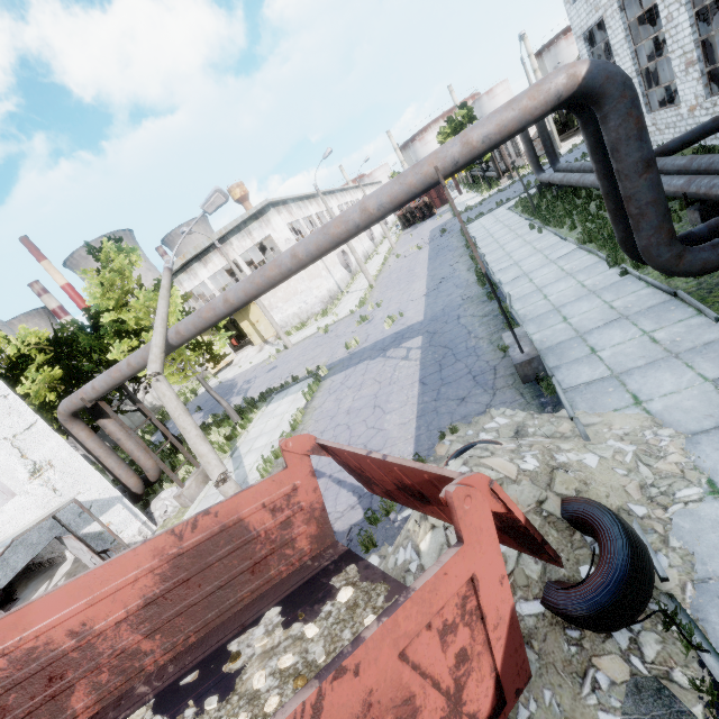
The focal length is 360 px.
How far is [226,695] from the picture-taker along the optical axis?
3.45 metres

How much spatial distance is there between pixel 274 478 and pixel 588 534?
403cm

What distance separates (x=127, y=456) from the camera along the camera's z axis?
79.3ft

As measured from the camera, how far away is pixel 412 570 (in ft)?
17.5

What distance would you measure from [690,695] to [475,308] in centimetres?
1188

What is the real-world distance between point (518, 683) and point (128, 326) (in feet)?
59.7

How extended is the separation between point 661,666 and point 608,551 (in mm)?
1032

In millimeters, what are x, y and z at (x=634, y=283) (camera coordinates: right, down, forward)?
(7217, -1992, 9445)

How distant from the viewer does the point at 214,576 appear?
439 centimetres

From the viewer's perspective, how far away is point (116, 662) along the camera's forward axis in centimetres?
379

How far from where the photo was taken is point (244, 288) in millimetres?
8695

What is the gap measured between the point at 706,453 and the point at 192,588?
6.97 m

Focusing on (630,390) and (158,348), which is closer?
(630,390)

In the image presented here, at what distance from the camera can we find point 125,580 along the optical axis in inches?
153

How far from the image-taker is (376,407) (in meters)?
11.5

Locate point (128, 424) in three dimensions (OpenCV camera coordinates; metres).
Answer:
(-20.53, 5.74, 31.97)

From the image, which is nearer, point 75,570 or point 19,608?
point 19,608

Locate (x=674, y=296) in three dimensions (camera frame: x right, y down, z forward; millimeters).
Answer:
(7102, -1430, 8102)

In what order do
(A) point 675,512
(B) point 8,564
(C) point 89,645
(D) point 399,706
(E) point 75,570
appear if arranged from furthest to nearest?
(E) point 75,570 > (B) point 8,564 > (A) point 675,512 > (C) point 89,645 > (D) point 399,706

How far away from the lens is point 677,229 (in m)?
10.6

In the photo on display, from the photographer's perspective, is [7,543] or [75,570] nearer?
[7,543]

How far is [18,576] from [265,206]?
2696 cm

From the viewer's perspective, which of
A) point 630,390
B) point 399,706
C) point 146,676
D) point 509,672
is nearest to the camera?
point 399,706
